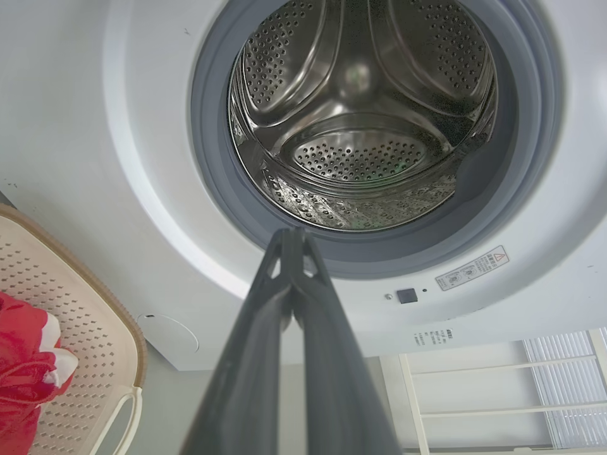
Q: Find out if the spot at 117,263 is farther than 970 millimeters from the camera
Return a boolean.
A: false
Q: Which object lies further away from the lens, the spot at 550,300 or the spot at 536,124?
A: I think the spot at 550,300.
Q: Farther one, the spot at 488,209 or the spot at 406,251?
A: The spot at 406,251 is the more distant one.
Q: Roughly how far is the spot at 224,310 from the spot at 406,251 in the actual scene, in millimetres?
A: Close to 266 millimeters.
